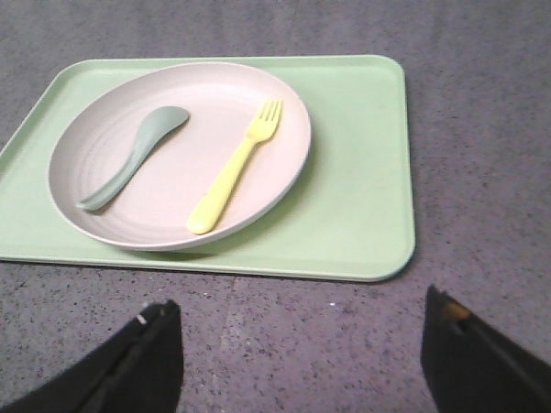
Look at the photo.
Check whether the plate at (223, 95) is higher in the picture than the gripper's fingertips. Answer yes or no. yes
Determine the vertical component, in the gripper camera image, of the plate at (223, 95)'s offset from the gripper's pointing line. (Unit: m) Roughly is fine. up 0.02
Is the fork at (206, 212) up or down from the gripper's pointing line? down
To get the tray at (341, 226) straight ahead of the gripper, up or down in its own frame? down
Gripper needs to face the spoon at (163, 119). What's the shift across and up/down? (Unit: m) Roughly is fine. left 0.13 and up 0.00
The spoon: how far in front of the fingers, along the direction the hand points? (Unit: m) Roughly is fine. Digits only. 0.33
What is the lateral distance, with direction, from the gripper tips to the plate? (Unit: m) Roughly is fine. left 0.07
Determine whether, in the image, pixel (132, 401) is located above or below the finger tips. below
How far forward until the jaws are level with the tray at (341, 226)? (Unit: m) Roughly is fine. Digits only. 0.22
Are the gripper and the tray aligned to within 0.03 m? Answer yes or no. no
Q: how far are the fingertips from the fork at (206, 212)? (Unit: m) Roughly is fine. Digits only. 0.25
